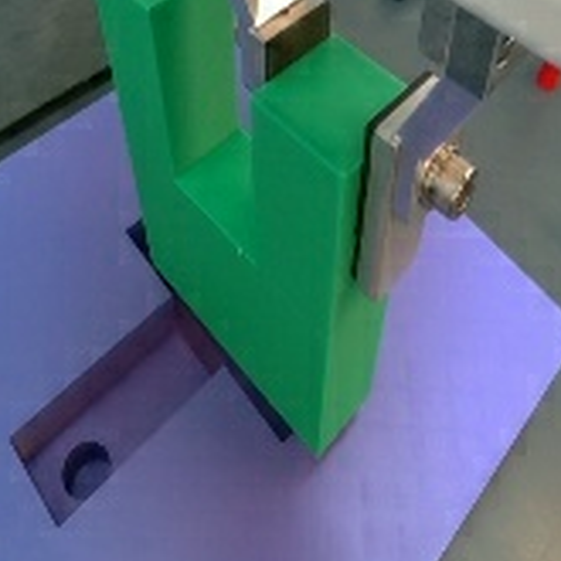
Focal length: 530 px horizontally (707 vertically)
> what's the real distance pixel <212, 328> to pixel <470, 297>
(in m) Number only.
0.119
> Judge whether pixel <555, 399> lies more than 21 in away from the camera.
Nope.
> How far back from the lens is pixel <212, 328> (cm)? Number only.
21.1
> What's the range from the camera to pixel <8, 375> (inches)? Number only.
8.2
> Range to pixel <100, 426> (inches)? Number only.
8.8
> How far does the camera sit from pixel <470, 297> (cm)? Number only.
24.2
